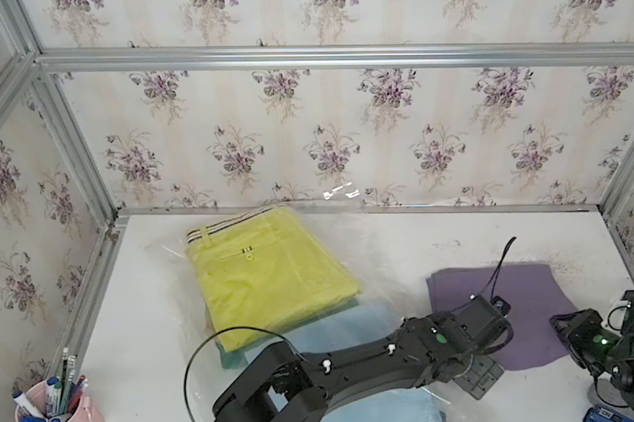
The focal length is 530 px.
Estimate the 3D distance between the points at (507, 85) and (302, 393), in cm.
79.3
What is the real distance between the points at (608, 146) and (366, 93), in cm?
55.5
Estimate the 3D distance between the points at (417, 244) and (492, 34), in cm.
44.5
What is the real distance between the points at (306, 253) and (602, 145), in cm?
70.1
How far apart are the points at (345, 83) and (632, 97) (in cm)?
57.4
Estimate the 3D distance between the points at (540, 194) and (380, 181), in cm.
39.1
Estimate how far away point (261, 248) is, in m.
1.04
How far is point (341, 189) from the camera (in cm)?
120.3
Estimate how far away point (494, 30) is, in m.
0.97
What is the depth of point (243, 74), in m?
1.02
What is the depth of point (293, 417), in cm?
51.6
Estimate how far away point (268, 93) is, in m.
1.05
